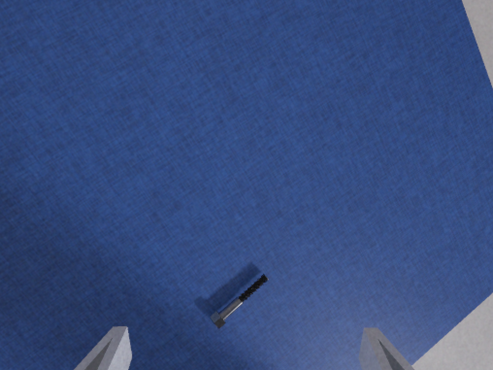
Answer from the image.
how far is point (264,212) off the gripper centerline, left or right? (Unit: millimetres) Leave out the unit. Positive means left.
-11
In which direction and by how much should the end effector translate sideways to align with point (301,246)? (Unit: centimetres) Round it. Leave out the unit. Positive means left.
-4
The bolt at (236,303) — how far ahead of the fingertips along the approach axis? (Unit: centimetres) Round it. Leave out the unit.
10
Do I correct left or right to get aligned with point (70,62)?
left
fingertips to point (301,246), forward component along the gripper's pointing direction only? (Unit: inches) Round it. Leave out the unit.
5
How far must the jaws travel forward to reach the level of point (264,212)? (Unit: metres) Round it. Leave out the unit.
0.13
